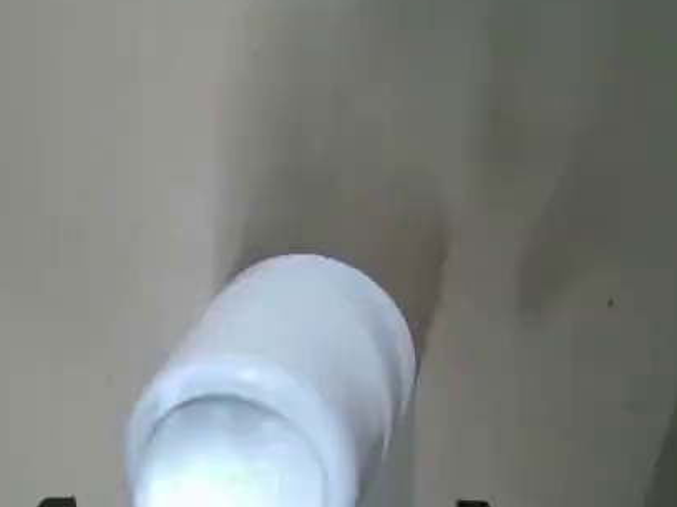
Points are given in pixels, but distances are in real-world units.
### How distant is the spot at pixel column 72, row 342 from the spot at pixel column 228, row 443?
about 12.2 centimetres

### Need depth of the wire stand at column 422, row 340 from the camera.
wire stand not visible

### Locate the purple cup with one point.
purple cup not visible

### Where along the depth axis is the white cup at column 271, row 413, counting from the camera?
about 13.2 centimetres

